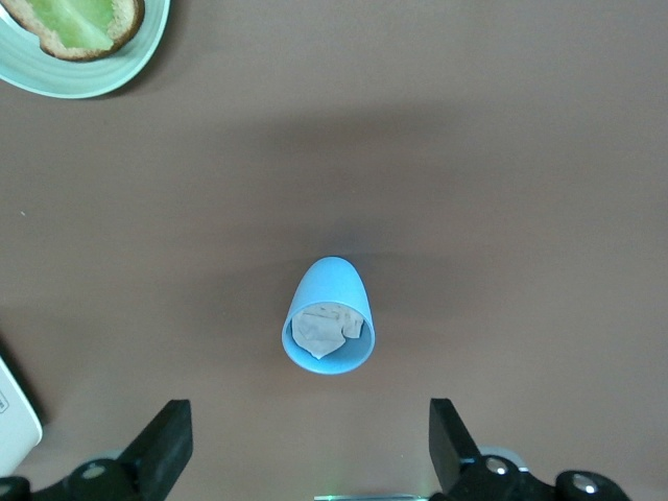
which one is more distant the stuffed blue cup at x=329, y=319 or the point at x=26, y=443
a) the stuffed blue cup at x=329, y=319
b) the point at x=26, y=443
b) the point at x=26, y=443
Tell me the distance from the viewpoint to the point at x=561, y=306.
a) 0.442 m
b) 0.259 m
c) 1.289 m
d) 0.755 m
a) 0.442 m
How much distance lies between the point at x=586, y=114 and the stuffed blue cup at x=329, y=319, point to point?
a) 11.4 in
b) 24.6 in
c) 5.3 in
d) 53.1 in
a) 11.4 in
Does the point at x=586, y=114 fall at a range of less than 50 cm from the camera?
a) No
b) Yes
b) Yes
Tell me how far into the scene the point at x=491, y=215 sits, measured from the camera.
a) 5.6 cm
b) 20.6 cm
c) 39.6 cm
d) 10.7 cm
c) 39.6 cm
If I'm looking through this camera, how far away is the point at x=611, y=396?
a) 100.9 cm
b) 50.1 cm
b) 50.1 cm
